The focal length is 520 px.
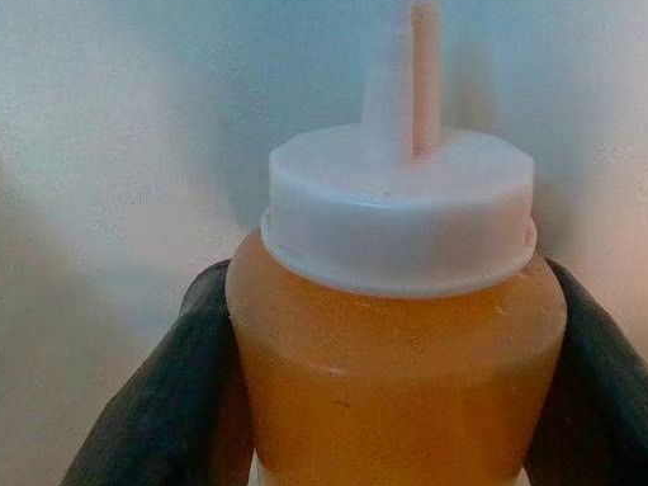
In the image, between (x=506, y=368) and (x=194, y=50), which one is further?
(x=194, y=50)

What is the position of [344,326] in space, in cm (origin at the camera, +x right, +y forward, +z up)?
(0.2, 6.1, -1.0)

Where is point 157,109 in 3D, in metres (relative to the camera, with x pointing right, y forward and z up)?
(-0.033, 0.104, 0.026)

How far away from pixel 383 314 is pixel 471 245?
0.013 metres

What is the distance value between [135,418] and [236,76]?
0.063 metres

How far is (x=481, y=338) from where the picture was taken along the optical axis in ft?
0.197

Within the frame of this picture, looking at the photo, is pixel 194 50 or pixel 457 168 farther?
pixel 194 50

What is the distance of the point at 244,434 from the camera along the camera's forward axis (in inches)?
2.75

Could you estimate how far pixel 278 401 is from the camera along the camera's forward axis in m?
0.066

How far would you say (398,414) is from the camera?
59mm

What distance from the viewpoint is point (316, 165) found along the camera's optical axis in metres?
0.065

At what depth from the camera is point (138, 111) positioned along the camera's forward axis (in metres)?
0.105

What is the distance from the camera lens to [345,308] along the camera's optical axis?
2.48 inches

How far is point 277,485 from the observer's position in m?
0.077

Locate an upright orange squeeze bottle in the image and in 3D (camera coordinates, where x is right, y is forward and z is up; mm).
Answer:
[393, 392], at (8, 58, -17)
